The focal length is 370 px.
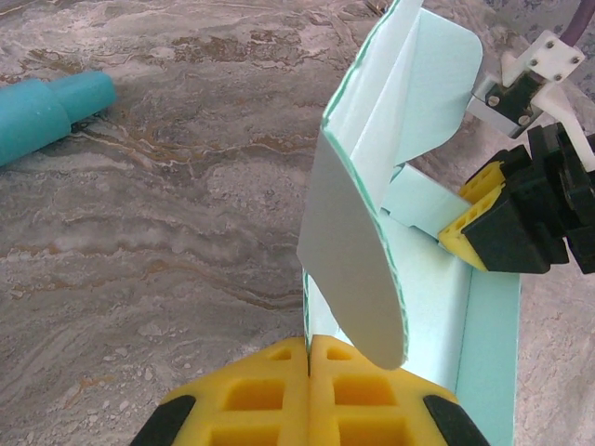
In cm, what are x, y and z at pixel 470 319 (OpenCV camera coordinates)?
(11.7, 6.6, 25.1)

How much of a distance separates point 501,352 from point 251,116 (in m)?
0.230

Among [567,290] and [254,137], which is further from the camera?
[567,290]

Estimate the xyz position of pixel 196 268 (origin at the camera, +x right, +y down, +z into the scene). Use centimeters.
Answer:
(-6.0, 2.6, 20.7)

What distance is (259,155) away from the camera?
0.258 metres

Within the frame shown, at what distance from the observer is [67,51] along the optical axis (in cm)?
23.7

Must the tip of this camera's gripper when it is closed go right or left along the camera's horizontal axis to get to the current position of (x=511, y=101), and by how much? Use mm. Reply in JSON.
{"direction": "right", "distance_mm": 111}

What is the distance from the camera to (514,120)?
0.649 ft

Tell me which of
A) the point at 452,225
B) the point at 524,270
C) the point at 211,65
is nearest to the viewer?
the point at 524,270

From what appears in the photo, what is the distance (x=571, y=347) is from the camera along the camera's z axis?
288mm

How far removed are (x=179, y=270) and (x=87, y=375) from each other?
0.212 ft

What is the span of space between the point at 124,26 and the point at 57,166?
128 mm

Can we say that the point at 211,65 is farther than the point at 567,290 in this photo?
No

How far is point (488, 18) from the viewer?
0.512 metres

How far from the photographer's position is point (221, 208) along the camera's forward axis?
0.229 metres

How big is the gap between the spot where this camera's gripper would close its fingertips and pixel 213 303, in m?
0.120

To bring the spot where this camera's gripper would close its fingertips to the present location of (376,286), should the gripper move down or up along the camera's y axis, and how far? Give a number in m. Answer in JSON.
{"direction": "up", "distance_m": 0.024}

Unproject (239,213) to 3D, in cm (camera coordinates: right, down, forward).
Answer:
(-4.0, -0.7, 23.2)

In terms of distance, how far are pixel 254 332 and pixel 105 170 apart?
128 millimetres

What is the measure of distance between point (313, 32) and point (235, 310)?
274 mm

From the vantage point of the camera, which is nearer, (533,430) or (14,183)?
(14,183)

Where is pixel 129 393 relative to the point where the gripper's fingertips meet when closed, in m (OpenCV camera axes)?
(-0.082, 0.045, 0.076)

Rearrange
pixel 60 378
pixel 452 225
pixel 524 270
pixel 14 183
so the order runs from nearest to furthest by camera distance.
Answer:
pixel 60 378, pixel 14 183, pixel 524 270, pixel 452 225

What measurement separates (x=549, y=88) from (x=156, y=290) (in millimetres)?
231

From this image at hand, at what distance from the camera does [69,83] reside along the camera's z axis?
0.200 metres

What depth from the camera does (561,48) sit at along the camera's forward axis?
17.6 centimetres

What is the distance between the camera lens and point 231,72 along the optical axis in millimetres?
283
